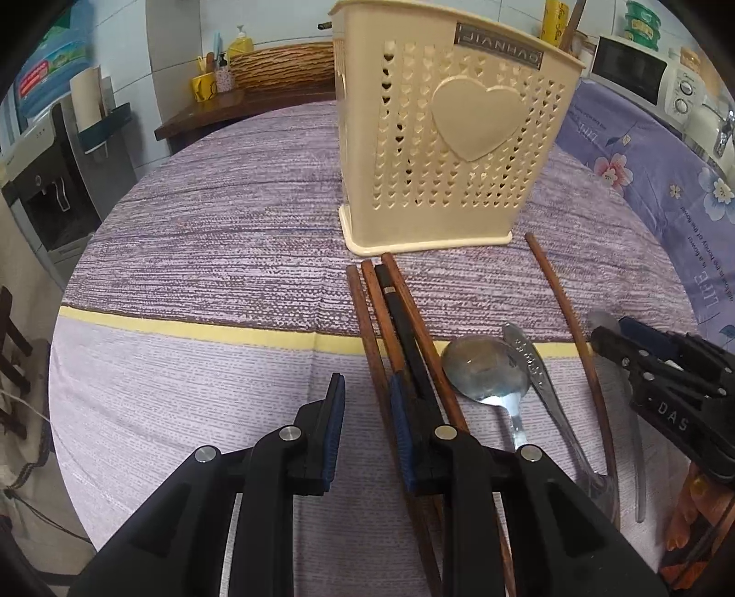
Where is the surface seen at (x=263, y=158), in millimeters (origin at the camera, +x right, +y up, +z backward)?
(-122, 175, -279)

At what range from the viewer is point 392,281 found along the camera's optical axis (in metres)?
0.167

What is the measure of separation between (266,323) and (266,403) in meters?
0.047

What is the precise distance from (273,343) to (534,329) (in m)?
0.156

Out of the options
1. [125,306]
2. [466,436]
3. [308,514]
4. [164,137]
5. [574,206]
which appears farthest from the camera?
[164,137]

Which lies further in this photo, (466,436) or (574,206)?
(574,206)

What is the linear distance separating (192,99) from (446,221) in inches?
41.95

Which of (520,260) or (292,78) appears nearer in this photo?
(520,260)

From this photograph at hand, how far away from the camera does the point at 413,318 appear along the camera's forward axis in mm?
153

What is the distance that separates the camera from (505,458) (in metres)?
0.067

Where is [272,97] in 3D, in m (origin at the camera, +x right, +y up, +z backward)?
(-0.244, 0.533, -0.535)

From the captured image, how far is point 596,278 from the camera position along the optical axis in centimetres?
18.8

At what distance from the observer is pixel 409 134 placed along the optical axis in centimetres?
12.0

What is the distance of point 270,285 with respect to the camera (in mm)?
168

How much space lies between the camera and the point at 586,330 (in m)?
0.156

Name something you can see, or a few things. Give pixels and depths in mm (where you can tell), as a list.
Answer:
- cream perforated utensil holder [449, 138]: 123 mm
- lone chopstick [569, 311]: 162 mm
- wicker basket [280, 69]
- shiny spoon [482, 367]: 131 mm
- patterned metal handle [533, 367]: 139 mm
- yellow band [183, 326]

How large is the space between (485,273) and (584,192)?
28.8cm

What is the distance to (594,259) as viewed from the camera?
20.3 cm
